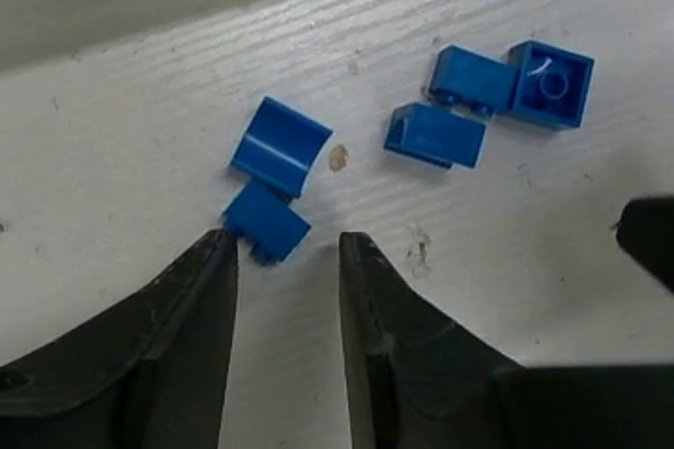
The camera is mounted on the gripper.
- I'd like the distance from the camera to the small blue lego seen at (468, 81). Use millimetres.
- 156 millimetres
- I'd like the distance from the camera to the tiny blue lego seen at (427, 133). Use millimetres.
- 146 millimetres
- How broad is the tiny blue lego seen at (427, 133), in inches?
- 0.4 inches
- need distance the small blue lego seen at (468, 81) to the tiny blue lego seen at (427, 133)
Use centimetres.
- 1.8 centimetres
